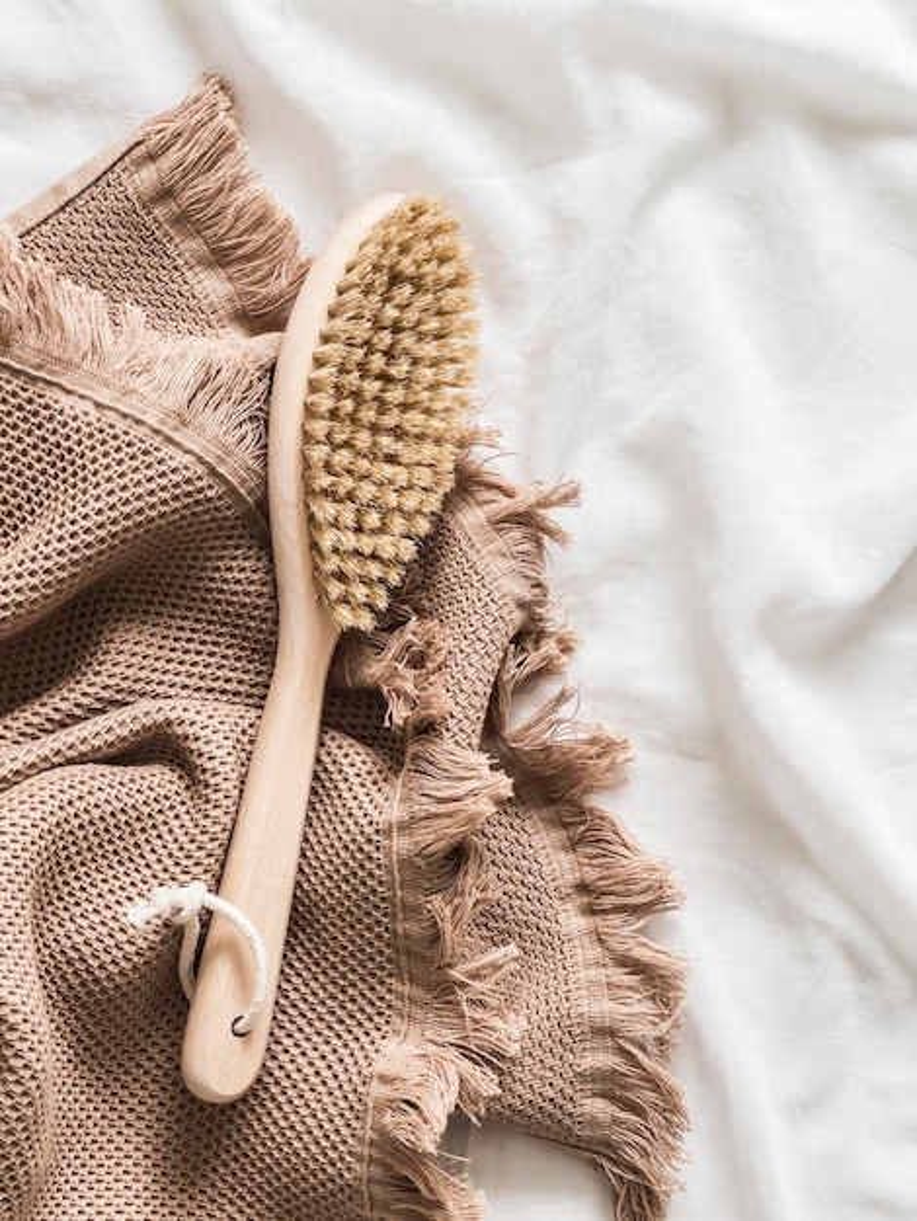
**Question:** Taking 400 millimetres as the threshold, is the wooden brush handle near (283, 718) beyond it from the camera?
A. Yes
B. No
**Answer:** A. Yes

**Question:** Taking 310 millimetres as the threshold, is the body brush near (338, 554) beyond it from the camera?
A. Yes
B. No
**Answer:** A. Yes

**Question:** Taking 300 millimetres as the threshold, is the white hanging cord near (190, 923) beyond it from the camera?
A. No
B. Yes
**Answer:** B. Yes

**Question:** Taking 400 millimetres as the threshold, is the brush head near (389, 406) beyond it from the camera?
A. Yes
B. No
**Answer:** A. Yes

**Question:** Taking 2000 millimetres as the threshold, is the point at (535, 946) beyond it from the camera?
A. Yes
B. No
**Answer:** B. No

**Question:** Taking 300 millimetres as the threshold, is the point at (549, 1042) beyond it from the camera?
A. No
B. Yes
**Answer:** B. Yes

